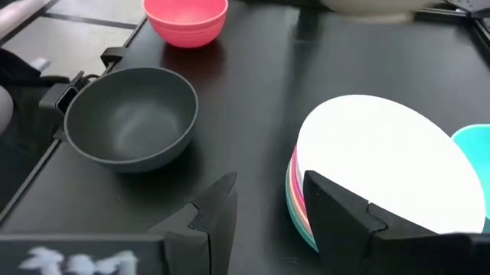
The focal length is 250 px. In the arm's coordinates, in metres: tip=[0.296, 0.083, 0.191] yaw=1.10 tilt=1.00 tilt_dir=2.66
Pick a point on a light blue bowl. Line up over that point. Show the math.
Light blue bowl: pixel (472, 136)
Where the gripper would land: (253, 262)
Offset right in the picture ≈ 0.272 m
Offset up in the picture ≈ 0.133 m
Picture right, in the arm's axes = (cos(yaw), sin(yaw)) = (cos(1.10), sin(1.10)) = (0.454, 0.891)
Picture up, in the arm's axes = (-sin(yaw), cos(yaw)) = (-0.891, 0.454)
Move = offset right * picture right + offset up * picture up = 0.272 * (0.454, 0.891) + 0.133 * (-0.891, 0.454) = (0.005, 0.303) m
Goal = tip + move = (0.296, 0.083) + (0.005, 0.303) = (0.301, 0.386) m
Distance to move = sqrt(0.005^2 + 0.303^2) = 0.303 m
Lined up to begin with (within 0.02 m)? 0.303 >= 0.02, so no
